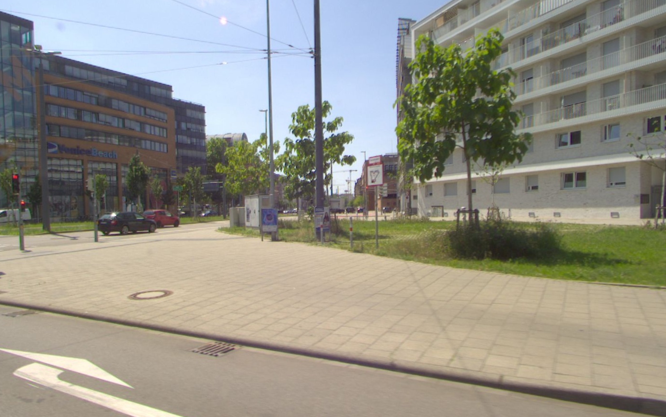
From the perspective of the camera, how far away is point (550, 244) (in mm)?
12733

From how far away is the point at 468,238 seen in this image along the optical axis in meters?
11.9

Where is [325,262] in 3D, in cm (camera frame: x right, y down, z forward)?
(-22, 128, 1163)

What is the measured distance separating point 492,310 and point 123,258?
35.4 feet

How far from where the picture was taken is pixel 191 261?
40.1ft

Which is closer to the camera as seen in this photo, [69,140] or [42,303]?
[42,303]

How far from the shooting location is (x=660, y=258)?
11.9m

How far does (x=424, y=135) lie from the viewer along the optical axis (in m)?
14.1

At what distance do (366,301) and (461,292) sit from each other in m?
1.68

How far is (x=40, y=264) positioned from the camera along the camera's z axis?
12.6 metres

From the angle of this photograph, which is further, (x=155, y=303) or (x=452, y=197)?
(x=452, y=197)

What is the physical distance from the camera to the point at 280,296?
7778 mm

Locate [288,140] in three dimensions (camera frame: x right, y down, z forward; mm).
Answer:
(-2022, -2898, 20869)

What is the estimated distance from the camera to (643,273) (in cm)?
946

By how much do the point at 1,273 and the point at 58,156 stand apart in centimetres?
7496

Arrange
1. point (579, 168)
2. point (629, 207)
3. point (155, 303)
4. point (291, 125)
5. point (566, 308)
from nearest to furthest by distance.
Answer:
point (566, 308) → point (155, 303) → point (291, 125) → point (629, 207) → point (579, 168)

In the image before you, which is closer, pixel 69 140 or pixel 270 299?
pixel 270 299

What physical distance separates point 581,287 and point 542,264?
299 centimetres

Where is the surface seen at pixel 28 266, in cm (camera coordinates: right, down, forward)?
(-839, 153, 1229)

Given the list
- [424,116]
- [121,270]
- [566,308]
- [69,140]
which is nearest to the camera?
[566,308]

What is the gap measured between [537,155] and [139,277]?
37.3 meters

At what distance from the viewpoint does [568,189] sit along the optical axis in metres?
38.6

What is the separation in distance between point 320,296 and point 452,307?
82.0 inches
